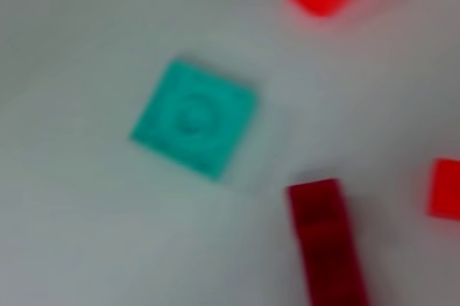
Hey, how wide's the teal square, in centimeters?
3.4 centimetres
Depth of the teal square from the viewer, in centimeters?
23.7 centimetres
